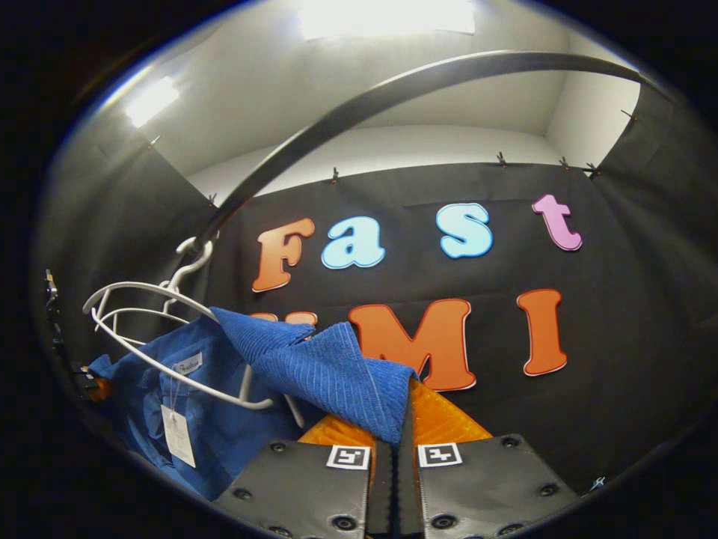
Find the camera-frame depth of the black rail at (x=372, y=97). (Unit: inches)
About 4.1 inches.
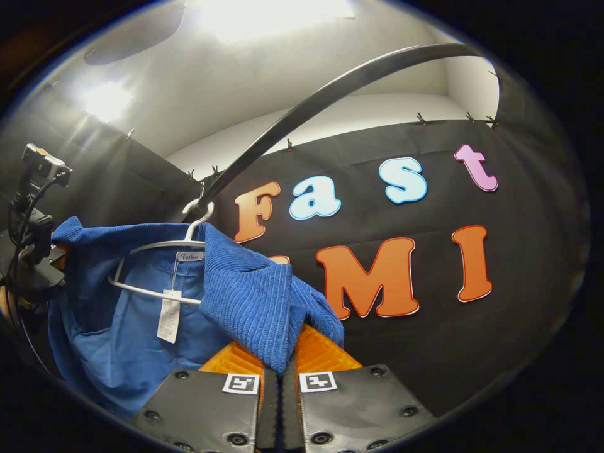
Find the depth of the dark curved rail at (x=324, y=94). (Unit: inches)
About 5.2 inches.
